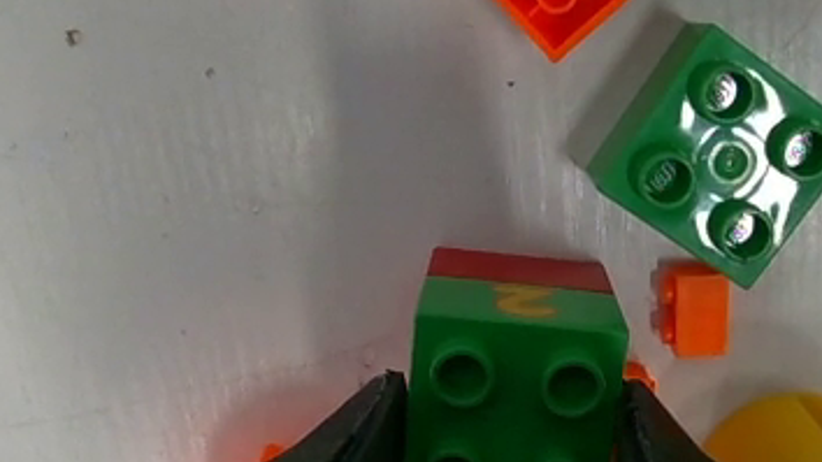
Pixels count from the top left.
**Exceeds 2 inches in width: the green square brick seen at (720, 152)? Write 1 for yes and 0 for no.**
0

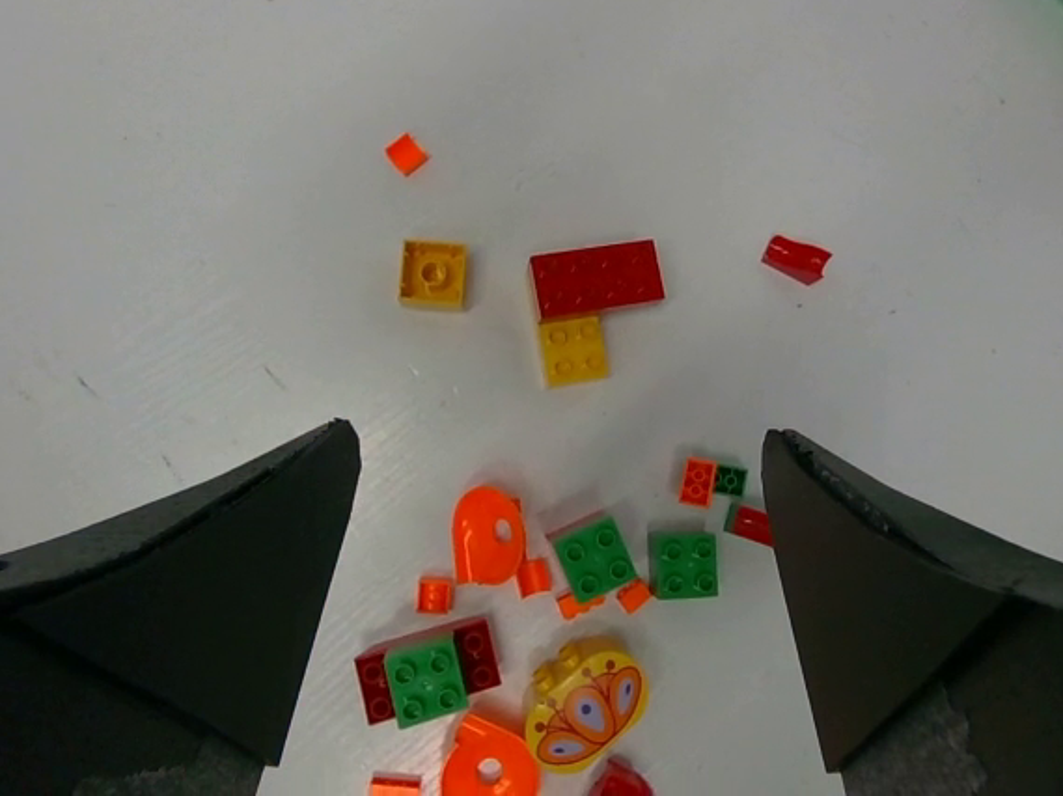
**Exceeds 3 inches in width: the red lego brick seen at (599, 278)? Write 1 for yes and 0 for no.**
0

